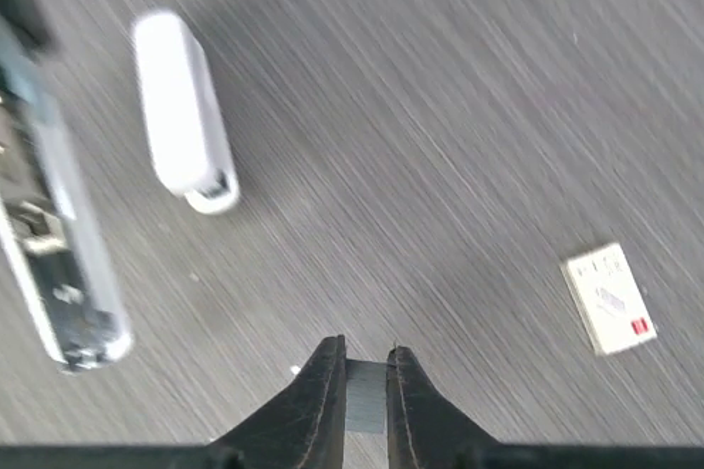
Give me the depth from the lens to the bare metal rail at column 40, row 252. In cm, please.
18.0 cm.
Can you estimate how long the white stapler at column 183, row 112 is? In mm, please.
110 mm.
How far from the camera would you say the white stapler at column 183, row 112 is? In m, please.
0.277 m.
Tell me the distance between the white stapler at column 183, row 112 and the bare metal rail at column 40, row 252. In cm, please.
12.4 cm.
